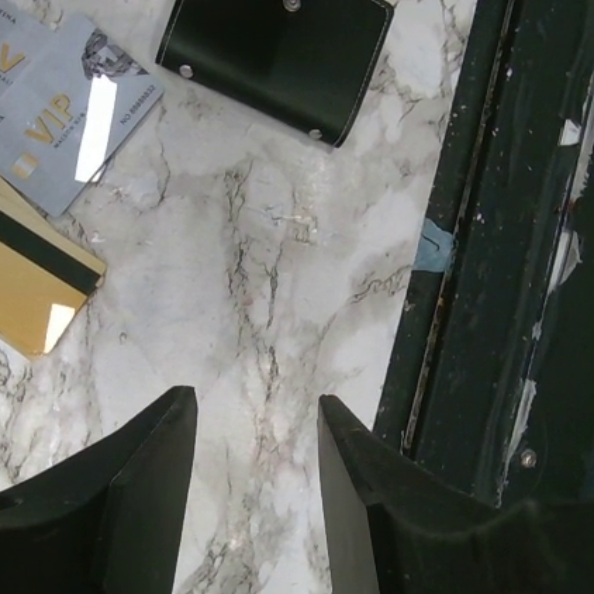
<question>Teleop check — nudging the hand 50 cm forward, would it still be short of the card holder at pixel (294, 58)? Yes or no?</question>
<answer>no</answer>
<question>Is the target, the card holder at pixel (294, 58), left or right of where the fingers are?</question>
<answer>Right!</answer>
